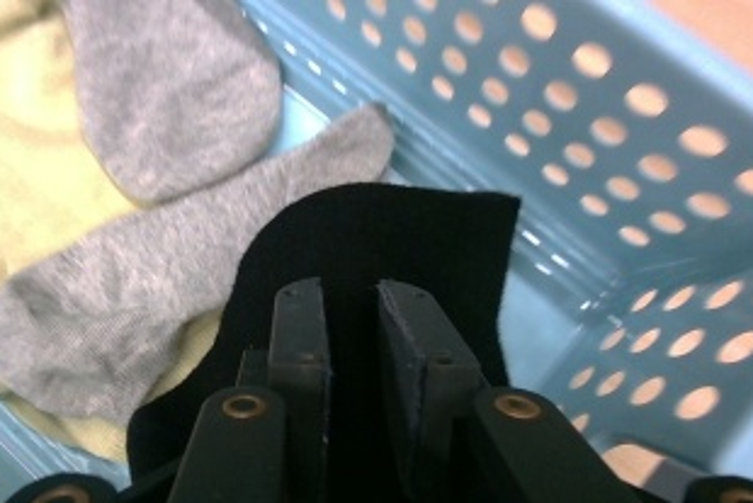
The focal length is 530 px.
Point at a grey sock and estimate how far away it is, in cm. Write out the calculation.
Location: (176, 64)
Endpoints: (80, 105), (277, 76)
Size in pixels = sqrt((277 - 80)**2 + (105 - 76)**2) = 199 px
Actual size ~ 7.0 cm
Depth = focal length * actual size / size in pixels = 530 * 7.0 / 199 = 18.6 cm
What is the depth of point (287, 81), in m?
0.19
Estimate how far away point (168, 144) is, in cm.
18.2
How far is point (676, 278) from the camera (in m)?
0.15
